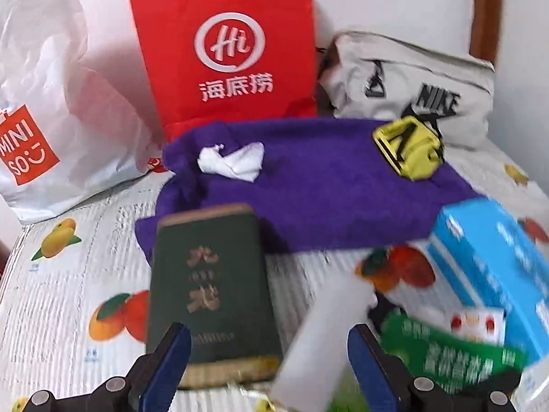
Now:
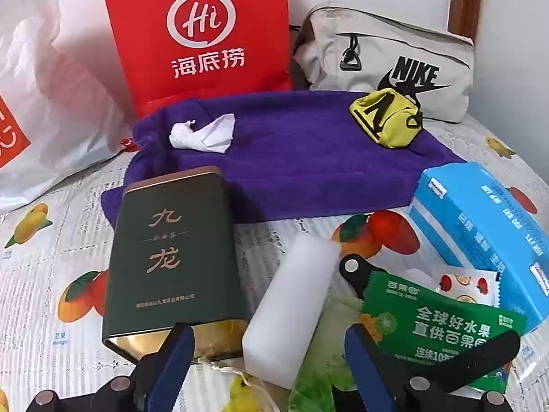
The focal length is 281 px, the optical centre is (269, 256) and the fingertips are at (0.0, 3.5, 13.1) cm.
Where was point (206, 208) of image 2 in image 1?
[241, 248]
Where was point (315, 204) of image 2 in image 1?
[340, 238]
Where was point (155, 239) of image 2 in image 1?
[193, 276]
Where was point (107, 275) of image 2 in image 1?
[145, 304]
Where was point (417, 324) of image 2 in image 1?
[427, 360]
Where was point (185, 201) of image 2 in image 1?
[221, 240]
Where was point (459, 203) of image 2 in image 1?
[474, 244]
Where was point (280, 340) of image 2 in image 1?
[305, 372]
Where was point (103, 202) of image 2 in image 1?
[137, 231]
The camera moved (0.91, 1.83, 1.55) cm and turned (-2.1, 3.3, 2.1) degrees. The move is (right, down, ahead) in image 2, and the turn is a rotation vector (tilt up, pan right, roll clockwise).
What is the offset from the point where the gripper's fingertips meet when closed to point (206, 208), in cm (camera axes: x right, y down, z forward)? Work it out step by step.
Same point in image 1: (241, 248)
Lens distortion: small
With the camera's turn undone = (241, 248) rotated by (2.1, -3.3, -2.1) degrees = (224, 239)
Shift in y = 239 − 208 = 31 px
Pixels from centre = 239 − 256 = -17 px
Depth = (focal length × move down − pixels from centre × move ahead) ÷ shift = (281 × 1.83 − (-17) × 1.55) ÷ 31 = (514.23 − (-26.35)) ÷ 31 = 540.58 ÷ 31 = 17.4 cm
Right of the camera = (x − centre x) × depth ÷ focal length = (206 − 269) × 17.4 ÷ 281 = -3.9 cm
Down from the camera = (y − centre y) × depth ÷ focal length = (208 − 256) × 17.4 ÷ 281 = -3.0 cm
Offset = (right, down, depth) − fingertips = (-3.9, -3.0, 17.4) − (0.0, 3.5, 13.1) = (-3.9, -6.5, 4.3) cm
Between the fingers? no
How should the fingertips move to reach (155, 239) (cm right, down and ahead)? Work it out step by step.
Same point in image 1: (193, 276)
Lens distortion: too large to triangulate
Depth ≈ 15.2 cm
Right of the camera ≈ -6.6 cm
Down from the camera ≈ -1.0 cm
Offset = (right, down, depth) − fingertips = (-6.6, -1.0, 15.2) − (0.0, 3.5, 13.1) = (-6.6, -4.5, 2.1) cm
Between the fingers? no
